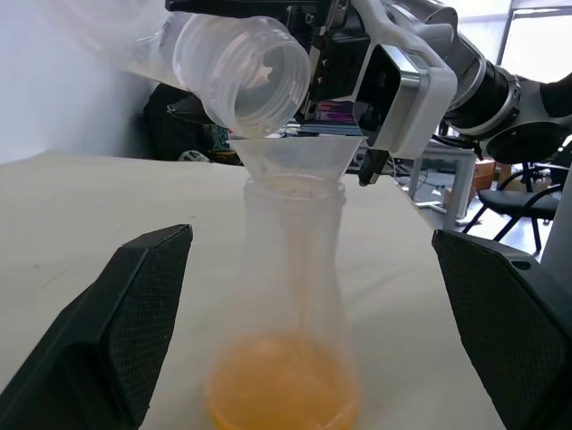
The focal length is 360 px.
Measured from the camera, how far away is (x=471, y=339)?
0.266ft

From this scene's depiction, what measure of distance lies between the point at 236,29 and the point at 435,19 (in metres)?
0.131

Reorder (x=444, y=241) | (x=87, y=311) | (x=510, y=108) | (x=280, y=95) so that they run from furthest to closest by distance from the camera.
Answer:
(x=510, y=108), (x=280, y=95), (x=444, y=241), (x=87, y=311)

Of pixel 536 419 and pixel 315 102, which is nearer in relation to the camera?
pixel 536 419

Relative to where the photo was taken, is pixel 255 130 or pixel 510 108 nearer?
pixel 255 130

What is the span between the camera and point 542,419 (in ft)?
0.208

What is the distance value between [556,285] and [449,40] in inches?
7.92

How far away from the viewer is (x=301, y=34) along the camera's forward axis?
0.500 ft

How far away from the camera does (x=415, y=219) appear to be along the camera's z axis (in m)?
0.563

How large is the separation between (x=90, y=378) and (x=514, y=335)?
0.077m

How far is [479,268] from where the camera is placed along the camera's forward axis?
8.0 cm

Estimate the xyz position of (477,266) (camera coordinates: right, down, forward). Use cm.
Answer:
(4.4, 1.2, 8.1)

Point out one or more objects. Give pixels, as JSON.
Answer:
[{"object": "clear funnel", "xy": [296, 161]}]

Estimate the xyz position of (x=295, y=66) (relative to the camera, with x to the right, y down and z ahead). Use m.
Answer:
(0.004, -0.060, 0.144)

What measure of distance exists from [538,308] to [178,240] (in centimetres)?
7.8

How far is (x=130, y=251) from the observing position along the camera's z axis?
76 mm

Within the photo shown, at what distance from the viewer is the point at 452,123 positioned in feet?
1.060

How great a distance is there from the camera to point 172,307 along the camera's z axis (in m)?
0.085
